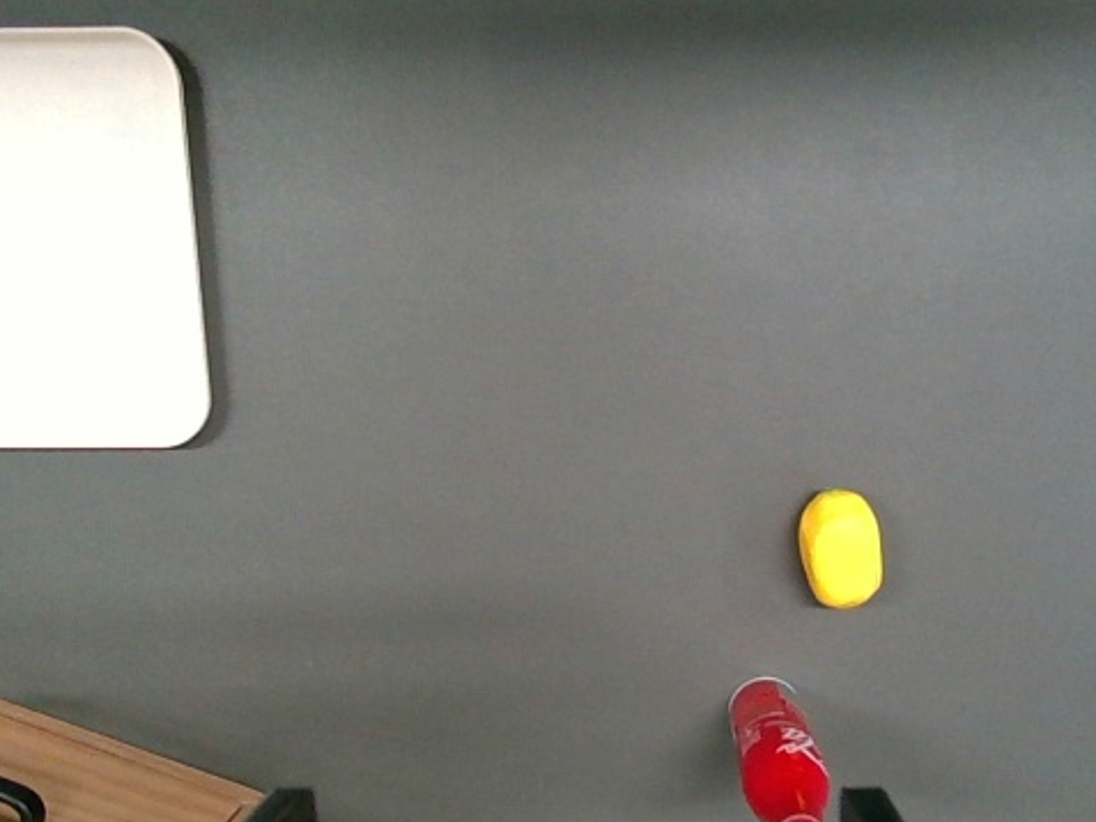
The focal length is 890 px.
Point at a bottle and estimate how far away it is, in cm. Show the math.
Pixel: (784, 774)
Edges: (745, 795), (824, 764)
Size in pixels = √((824 - 745)² + (795 - 764)²) = 85 px
Actual size ≈ 4.9 cm
Distance = focal length · actual size / size in pixels = 890 · 4.9 / 85 = 51.3 cm
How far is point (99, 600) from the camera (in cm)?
63.2
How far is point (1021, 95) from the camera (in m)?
0.56
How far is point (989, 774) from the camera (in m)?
0.65
